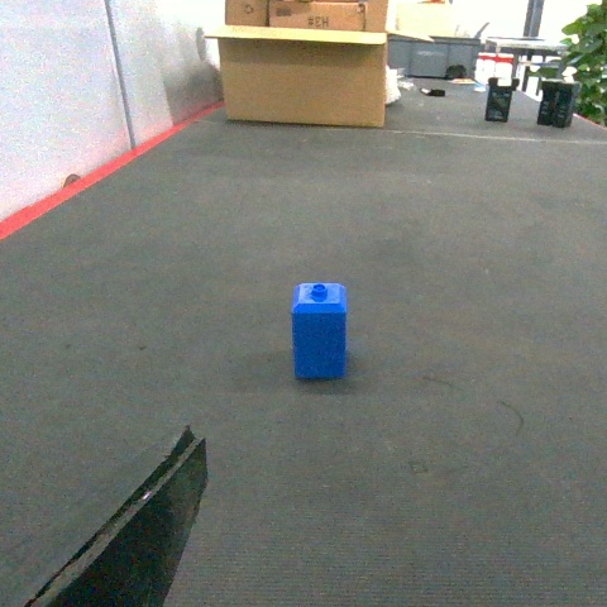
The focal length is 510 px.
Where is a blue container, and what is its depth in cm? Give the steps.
Position in the image: (320, 302)
Edge pixels: (319, 283), (319, 378)
Size in pixels = 378 - 283 = 95 px
Real size: about 8.2 cm
Depth = focal length * real size / size in pixels = 510 * 8.2 / 95 = 44.0 cm
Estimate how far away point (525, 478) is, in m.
0.359
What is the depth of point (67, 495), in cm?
33.3
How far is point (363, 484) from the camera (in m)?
0.349
